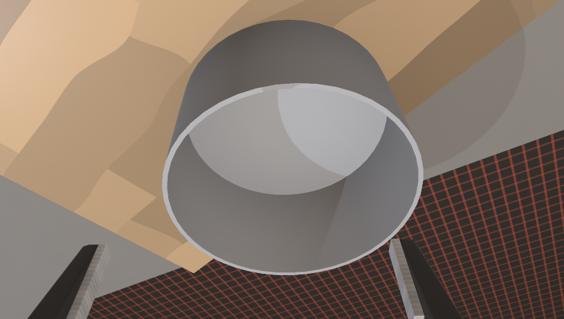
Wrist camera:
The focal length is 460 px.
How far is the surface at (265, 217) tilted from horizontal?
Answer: Approximately 89 degrees
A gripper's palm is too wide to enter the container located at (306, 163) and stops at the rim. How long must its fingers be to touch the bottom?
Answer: Approximately 56 mm
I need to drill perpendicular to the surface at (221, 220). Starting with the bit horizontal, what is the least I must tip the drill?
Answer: Approximately 1 degree
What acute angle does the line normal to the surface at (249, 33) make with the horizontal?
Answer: Approximately 1 degree
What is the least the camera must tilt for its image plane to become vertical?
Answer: Approximately 51 degrees
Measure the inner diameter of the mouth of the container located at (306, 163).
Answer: Approximately 108 mm
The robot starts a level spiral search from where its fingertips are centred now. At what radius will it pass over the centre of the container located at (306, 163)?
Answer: Approximately 37 mm
